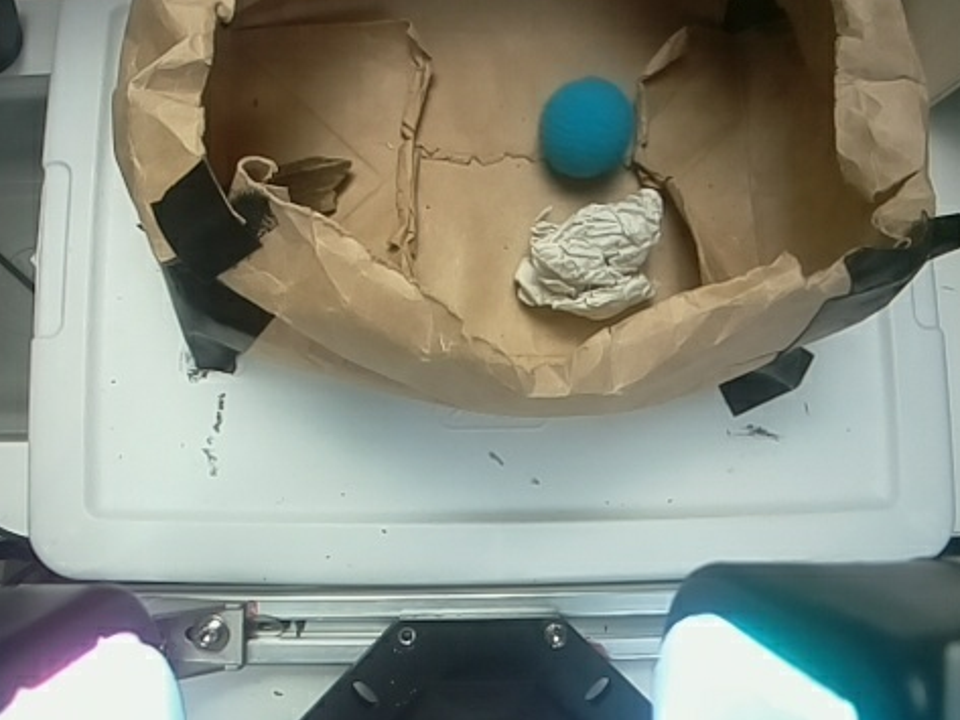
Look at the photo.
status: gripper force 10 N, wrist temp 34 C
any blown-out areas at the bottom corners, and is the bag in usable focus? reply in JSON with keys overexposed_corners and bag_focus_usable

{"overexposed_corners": true, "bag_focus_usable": true}

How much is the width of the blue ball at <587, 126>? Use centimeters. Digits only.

4.0

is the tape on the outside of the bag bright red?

No, the tape on the bag is black.

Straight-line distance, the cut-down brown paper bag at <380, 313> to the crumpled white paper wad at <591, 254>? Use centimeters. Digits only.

12.8

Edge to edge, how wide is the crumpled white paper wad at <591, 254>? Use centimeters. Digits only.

4.9

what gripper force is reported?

10 N

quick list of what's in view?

A brown paper bag with black tape holding a blue ball and a crumpled off-white paper wad, a white plastic lid or tray under it, a metal rail, and dark gripper parts at the bottom edge.

